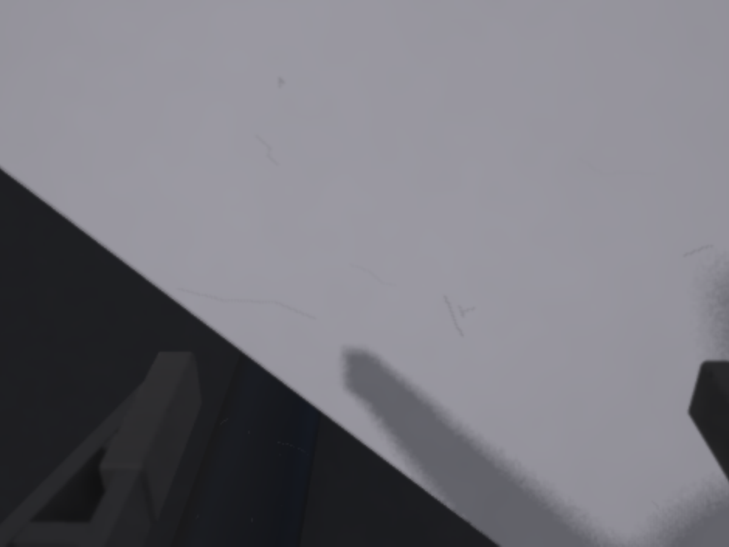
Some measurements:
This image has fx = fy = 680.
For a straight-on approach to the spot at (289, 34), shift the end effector three centimetres to the left and five centimetres up.
